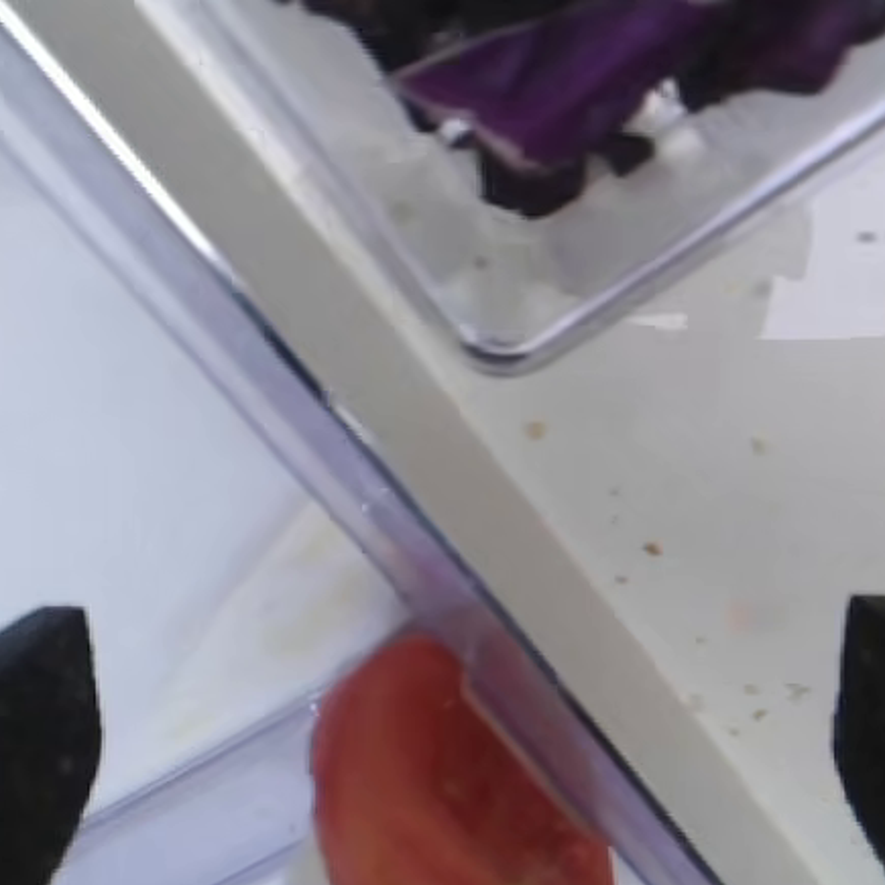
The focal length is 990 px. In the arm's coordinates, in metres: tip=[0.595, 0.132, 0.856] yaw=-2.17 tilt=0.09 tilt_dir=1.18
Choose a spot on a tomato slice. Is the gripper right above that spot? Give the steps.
Tomato slice: at (452, 855)
Where the gripper would land: (497, 450)
Error right in the image ≈ -0.005 m
Error up in the image ≈ -0.053 m
Image right, in the arm's axes = (cos(yaw), sin(yaw)) = (cos(-2.17), sin(-2.17)) = (-0.564, -0.826)
Image up, in the arm's axes = (-sin(yaw), cos(yaw)) = (0.826, -0.564)
Move = error right × image right + error up × image up = -0.005 × (-0.564, -0.826) + (-0.053) × (0.826, -0.564) = (-0.041, 0.034) m
New position = tip + move = (0.595, 0.132) + (-0.041, 0.034) = (0.554, 0.166) m
Distance to move = √((-0.041)² + 0.034²) = 0.053 m
Lined up (within 0.02 m)? 0.053 ≥ 0.02, so no
